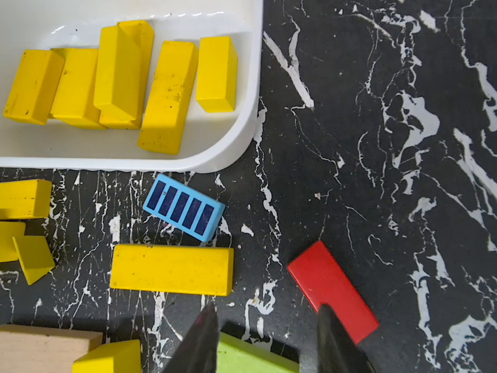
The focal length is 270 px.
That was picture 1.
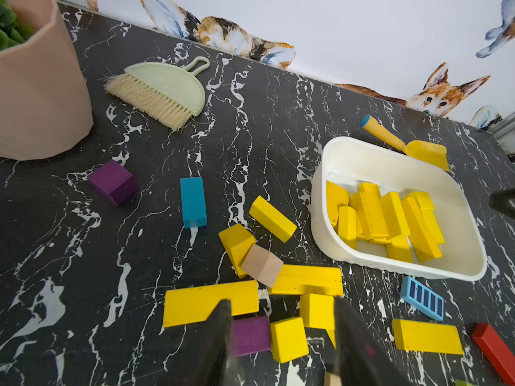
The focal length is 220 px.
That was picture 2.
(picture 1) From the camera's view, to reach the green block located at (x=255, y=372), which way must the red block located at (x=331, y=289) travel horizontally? Left
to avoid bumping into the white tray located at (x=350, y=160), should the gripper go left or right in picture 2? Left
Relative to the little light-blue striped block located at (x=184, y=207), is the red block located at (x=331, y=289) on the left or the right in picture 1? Right
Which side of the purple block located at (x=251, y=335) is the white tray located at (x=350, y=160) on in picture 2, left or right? Right
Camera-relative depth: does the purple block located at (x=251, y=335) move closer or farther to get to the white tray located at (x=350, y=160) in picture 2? Farther
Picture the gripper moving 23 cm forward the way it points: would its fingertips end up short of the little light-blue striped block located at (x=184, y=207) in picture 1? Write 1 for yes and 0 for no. 0
